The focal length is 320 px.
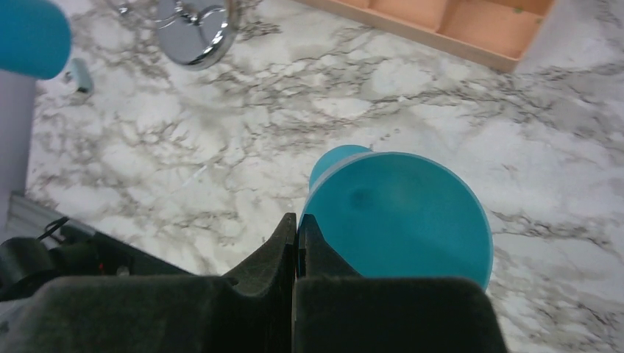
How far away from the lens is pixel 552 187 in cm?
31.7

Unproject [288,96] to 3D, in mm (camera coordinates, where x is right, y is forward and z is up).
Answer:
(-34, 427, 109)

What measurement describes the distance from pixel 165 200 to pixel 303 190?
24.7cm

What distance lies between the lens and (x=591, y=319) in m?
0.308

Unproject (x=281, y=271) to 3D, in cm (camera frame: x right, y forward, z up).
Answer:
(-0.8, 8.3, -2.4)

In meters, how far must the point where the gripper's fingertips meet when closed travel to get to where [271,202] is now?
0.298

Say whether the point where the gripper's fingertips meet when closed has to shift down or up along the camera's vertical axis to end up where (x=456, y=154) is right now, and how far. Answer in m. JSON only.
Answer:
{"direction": "up", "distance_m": 0.046}

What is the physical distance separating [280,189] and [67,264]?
0.392 metres

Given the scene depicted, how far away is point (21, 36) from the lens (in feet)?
0.966

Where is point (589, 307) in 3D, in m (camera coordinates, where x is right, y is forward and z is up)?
(0.269, 0.309, -0.126)

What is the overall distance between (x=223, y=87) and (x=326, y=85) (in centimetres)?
16.1

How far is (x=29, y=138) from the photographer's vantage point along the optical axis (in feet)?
2.264

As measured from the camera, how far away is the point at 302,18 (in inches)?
16.39

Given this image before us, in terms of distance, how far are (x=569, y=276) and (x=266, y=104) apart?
0.396 metres

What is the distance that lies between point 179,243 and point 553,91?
530 millimetres

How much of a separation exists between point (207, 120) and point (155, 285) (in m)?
0.478

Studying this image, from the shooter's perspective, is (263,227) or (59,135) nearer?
(263,227)

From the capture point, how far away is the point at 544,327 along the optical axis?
1.060ft

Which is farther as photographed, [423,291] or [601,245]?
[601,245]

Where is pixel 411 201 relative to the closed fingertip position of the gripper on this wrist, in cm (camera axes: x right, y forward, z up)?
(5.8, 2.3, 0.7)

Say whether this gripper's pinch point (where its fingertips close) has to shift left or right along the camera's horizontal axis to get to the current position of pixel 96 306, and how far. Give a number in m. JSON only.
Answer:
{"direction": "left", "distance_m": 0.017}

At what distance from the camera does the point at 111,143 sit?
564 mm

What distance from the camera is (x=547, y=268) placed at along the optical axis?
1.052 ft

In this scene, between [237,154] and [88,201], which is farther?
[88,201]

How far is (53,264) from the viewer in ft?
1.594

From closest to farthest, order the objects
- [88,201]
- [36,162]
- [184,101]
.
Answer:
[184,101]
[88,201]
[36,162]

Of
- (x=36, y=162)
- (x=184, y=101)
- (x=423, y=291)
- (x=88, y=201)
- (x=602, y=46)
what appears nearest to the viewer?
(x=423, y=291)
